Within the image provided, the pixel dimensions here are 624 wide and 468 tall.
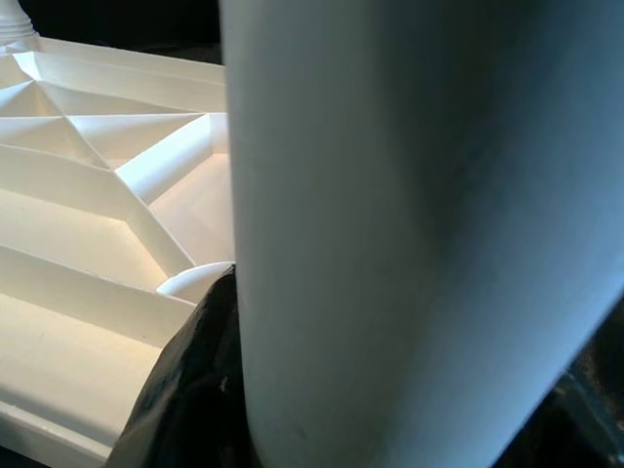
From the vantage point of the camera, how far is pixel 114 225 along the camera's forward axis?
176 mm

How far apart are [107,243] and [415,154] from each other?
6.27 inches

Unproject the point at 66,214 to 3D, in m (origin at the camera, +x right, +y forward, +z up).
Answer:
(-0.115, 0.181, 0.008)

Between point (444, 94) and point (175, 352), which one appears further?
point (175, 352)

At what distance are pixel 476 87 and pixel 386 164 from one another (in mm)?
11

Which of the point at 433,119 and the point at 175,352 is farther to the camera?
the point at 175,352

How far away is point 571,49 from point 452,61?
1.1 cm

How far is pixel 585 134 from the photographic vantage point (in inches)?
1.58

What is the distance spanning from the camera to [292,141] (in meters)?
0.045

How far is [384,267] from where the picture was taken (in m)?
0.047

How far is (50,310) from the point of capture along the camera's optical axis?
132 millimetres

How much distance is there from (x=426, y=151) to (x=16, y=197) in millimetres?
215

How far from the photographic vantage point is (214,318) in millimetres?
67

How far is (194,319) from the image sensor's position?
6.8 centimetres

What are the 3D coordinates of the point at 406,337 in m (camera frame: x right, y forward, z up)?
(0.012, 0.051, -0.014)

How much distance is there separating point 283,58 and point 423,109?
0.016 m

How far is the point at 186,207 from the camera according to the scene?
0.191 meters

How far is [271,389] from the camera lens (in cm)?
5.7

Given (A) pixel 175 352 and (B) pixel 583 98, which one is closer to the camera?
(B) pixel 583 98

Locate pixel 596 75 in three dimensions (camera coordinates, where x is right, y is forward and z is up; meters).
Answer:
(0.028, 0.038, 0.015)
